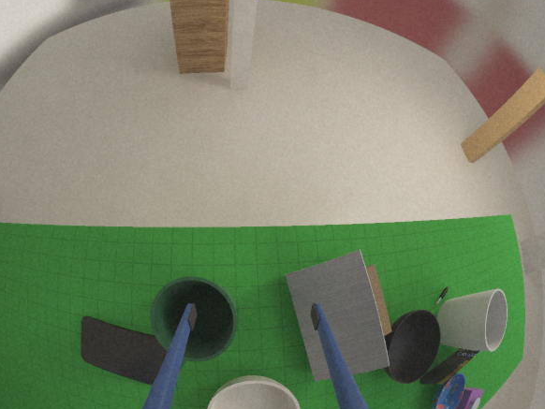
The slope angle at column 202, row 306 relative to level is 0°.
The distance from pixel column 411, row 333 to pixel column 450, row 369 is 11.9 cm.
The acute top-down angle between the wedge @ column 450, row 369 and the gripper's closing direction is 7°.
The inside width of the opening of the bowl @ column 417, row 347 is 11.0 cm.
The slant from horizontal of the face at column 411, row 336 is 1°.
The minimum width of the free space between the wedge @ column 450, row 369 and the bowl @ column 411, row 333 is 3.9 cm.
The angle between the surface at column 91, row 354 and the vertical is 90°.
